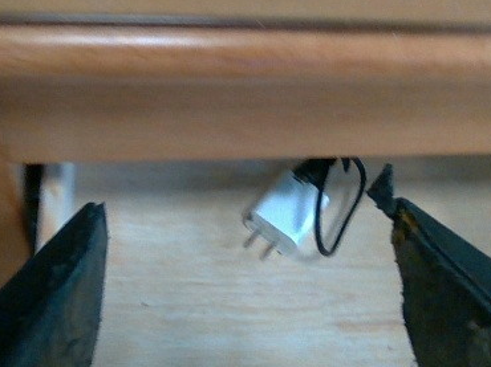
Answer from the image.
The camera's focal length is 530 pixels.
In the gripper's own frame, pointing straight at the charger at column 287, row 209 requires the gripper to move down.
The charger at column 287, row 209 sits 0.264 meters from the gripper's fingertips.
